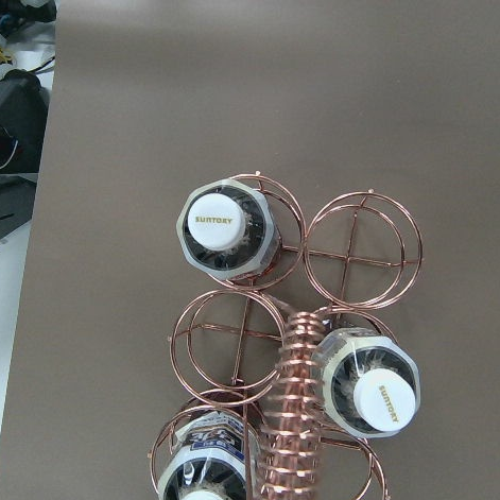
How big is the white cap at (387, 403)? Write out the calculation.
Real size ~ 3.4 cm
Endpoints: (358, 378), (409, 421)
Size in the image = sqrt((409 - 358)**2 + (421 - 378)**2) = 67 px
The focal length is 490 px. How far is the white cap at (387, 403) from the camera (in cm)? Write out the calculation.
Depth = focal length * real size / size in the image = 490 * 3.4 / 67 = 24.9 cm
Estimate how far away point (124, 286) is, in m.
0.488
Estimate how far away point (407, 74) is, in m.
0.485
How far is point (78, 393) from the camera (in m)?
0.484
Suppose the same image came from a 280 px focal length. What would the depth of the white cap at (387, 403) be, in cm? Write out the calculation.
Depth = focal length * real size / size in the image = 280 * 3.4 / 67 = 14.2 cm
